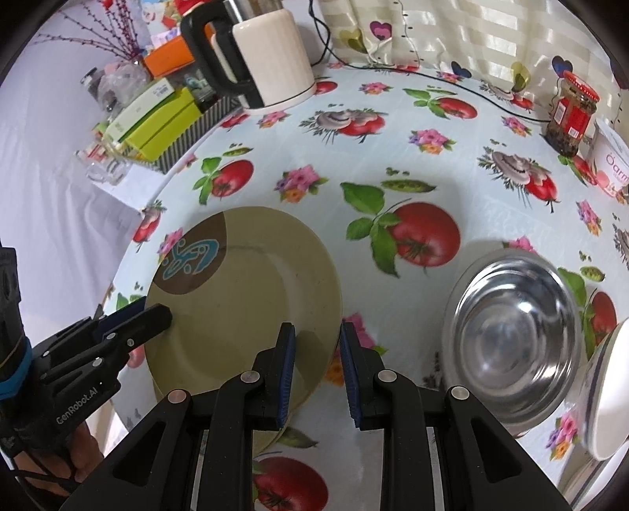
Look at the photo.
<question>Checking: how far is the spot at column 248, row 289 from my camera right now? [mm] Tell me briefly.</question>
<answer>Measured from the camera, the spot at column 248, row 289 is 148 millimeters away.</answer>
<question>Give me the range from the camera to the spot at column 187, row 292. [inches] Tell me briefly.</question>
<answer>Looking through the camera, the spot at column 187, row 292 is about 6.2 inches away.</answer>
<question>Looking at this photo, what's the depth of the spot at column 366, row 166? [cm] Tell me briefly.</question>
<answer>Along the camera's viewing axis, the spot at column 366, row 166 is 24.3 centimeters out.</answer>
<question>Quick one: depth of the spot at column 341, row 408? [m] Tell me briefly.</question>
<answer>The distance between the lens and the spot at column 341, row 408 is 0.158 meters.</answer>
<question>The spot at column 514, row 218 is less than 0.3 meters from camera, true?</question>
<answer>Yes.</answer>
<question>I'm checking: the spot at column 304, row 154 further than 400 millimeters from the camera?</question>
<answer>No.</answer>
